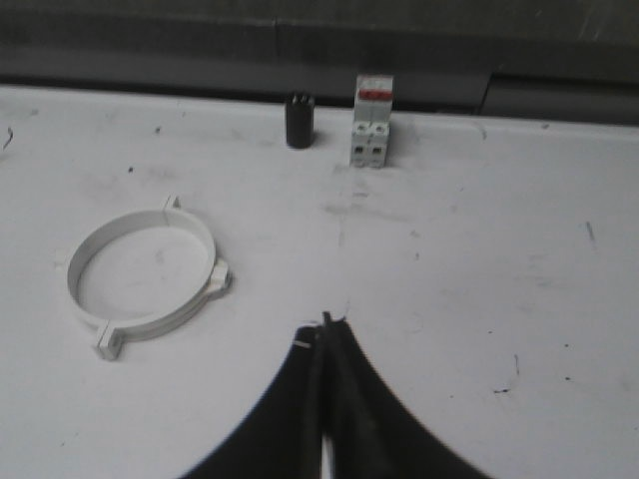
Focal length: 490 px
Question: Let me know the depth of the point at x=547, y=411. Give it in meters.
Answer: Roughly 0.340 meters from the viewpoint.

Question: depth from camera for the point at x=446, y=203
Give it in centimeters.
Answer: It's about 47.4 centimeters away.

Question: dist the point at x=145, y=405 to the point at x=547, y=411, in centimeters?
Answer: 27.7 centimeters

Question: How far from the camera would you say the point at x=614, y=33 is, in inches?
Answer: Roughly 19.1 inches.

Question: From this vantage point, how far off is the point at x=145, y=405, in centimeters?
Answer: About 34.2 centimeters.

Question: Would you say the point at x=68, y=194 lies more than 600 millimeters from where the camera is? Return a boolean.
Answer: false

